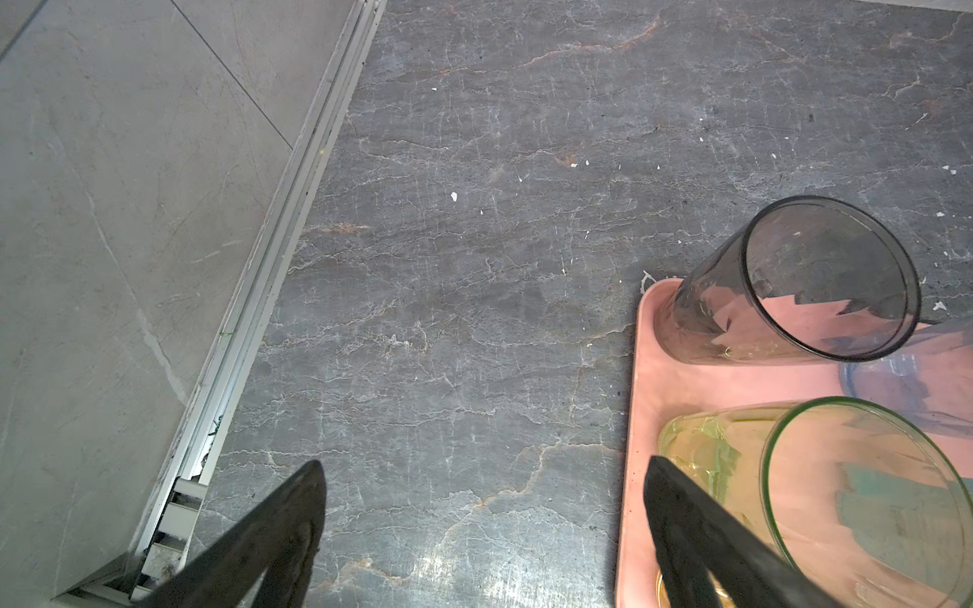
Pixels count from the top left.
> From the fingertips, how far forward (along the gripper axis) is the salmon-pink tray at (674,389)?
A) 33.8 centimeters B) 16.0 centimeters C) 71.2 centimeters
B
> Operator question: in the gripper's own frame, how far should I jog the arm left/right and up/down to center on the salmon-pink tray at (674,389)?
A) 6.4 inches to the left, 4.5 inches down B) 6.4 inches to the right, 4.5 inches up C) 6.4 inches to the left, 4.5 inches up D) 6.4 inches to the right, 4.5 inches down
D
